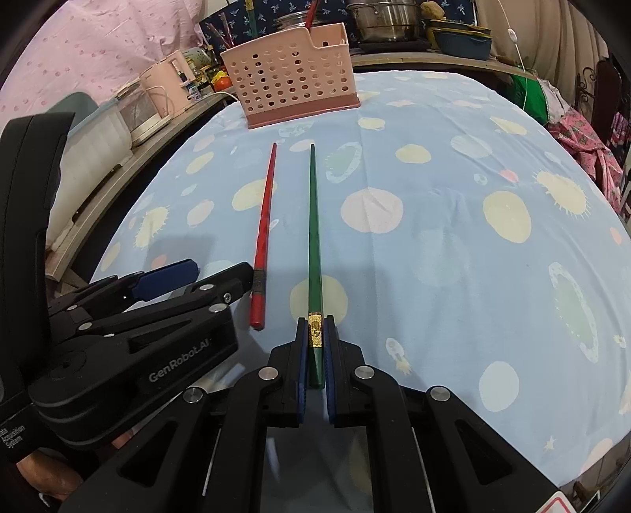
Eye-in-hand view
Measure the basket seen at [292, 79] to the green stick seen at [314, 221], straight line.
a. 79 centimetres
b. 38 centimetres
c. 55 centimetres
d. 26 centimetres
d.
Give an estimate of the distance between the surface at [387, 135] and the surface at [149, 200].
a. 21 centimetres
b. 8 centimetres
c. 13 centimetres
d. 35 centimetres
d.
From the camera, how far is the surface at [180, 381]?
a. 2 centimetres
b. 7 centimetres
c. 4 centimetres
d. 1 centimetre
b.
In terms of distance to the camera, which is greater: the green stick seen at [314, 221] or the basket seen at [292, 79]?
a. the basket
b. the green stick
a.
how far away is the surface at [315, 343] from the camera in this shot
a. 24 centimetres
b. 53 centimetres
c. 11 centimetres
c.
